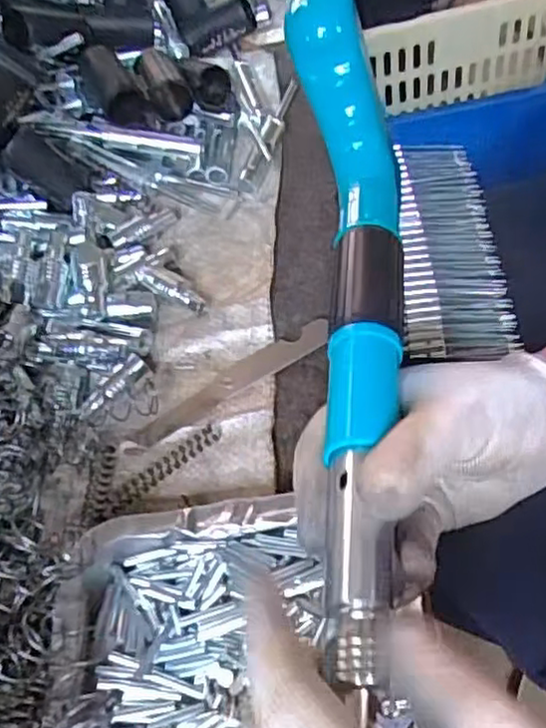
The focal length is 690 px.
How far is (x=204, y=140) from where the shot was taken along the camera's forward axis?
0.566m

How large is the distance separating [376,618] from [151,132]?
446 mm

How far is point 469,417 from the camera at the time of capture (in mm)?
262

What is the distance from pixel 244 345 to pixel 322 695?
295 millimetres

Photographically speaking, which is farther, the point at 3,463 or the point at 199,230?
the point at 199,230

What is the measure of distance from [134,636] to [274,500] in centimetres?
9.8

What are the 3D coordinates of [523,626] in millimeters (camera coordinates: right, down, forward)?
(192, 201, 512)

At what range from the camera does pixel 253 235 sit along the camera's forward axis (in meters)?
0.517

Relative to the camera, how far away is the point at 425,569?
252mm

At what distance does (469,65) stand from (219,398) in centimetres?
98.8

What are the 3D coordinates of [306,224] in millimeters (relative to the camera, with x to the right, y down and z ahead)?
(27, -106, 522)

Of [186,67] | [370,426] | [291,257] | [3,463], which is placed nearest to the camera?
[370,426]

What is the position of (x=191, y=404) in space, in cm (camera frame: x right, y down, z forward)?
(-5.0, 2.5, 45.0)

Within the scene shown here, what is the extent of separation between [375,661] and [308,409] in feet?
0.762

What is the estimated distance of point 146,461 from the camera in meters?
0.437

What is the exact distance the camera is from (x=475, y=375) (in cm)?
28.2

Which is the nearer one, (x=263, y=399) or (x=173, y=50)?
(x=263, y=399)

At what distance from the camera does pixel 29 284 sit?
1.590ft

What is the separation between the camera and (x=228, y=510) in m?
0.387

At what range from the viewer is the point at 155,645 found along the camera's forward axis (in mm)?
362

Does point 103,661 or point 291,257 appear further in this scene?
point 291,257

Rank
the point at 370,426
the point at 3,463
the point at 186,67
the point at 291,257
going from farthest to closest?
the point at 186,67, the point at 291,257, the point at 3,463, the point at 370,426

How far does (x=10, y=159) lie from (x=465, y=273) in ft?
1.533
